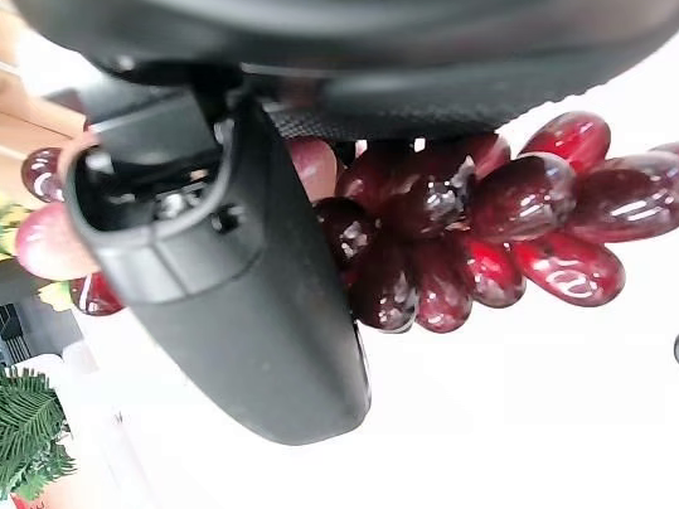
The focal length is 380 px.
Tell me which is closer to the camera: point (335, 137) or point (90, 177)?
point (90, 177)

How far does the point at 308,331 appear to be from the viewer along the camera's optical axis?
7.2cm

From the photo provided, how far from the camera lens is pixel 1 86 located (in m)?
0.374

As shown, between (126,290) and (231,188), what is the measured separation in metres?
0.022

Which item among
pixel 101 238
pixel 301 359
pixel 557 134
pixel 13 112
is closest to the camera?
pixel 101 238

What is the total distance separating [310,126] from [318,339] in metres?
0.043

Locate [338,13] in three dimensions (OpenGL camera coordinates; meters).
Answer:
(0.000, 0.026, -0.042)

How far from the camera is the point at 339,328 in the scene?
3.23 inches

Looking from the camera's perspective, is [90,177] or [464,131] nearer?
[90,177]

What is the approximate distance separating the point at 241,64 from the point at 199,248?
0.083ft

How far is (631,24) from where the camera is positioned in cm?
4.6

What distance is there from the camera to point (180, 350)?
0.065 m

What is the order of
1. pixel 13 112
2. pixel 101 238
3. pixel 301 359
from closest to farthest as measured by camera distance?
pixel 101 238
pixel 301 359
pixel 13 112

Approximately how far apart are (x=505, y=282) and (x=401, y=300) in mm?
29

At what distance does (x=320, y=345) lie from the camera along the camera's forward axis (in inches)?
3.02

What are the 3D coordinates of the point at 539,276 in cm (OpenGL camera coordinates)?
(5.1, -0.6, -9.7)

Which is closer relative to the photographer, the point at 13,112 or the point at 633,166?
the point at 633,166

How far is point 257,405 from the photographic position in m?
0.078

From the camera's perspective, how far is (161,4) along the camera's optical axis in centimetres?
4.1

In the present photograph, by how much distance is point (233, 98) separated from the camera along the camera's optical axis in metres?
0.056

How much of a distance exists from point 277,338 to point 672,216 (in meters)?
0.086

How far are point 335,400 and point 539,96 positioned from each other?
0.072 metres

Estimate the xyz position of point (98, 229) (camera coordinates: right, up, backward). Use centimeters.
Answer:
(-3.4, 0.3, -5.4)
